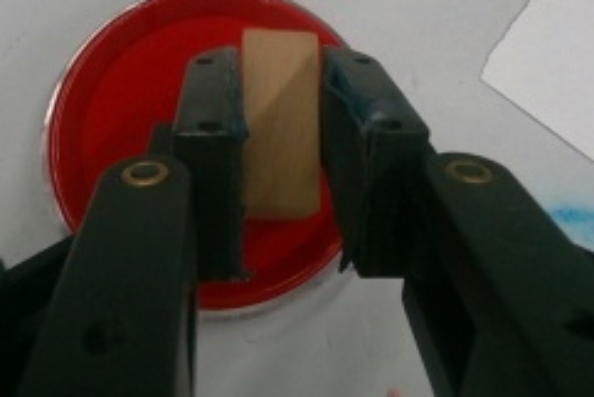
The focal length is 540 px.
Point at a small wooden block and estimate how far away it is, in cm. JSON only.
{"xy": [279, 50], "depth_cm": 10.3}
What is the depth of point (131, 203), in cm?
7.1
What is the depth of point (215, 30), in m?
0.131
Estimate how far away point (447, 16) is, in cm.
14.9
